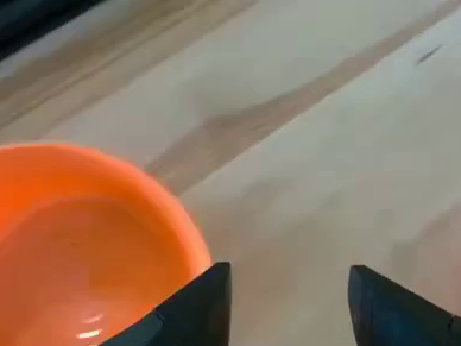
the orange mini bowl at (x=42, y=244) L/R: left
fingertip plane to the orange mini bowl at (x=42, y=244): 2.3 inches
